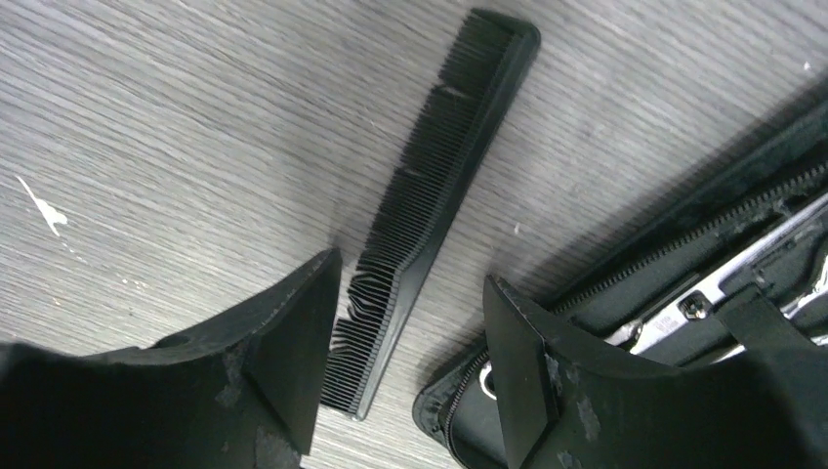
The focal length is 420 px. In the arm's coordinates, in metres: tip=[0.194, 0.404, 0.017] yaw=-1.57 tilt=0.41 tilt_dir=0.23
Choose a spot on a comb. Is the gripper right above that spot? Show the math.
Comb: pixel (443, 176)
Spot straight below the gripper: (409, 277)
Gap right in the image ~ 0.012 m
Gap up in the image ~ 0.039 m
Image right, in the arm's axes = (cos(yaw), sin(yaw)) = (cos(-1.57), sin(-1.57)) = (0.001, -1.000)
Image up, in the arm's axes = (-sin(yaw), cos(yaw)) = (1.000, 0.001)
Move = gap right * image right + gap up * image up = 0.012 * (0.001, -1.000) + 0.039 * (1.000, 0.001) = (0.039, -0.012) m
Goal = tip + move = (0.194, 0.404) + (0.039, -0.012) = (0.233, 0.392) m
Distance to move = sqrt(0.039**2 + (-0.012)**2) = 0.041 m
Lined up (within 0.02 m)? 0.041 >= 0.02, so no
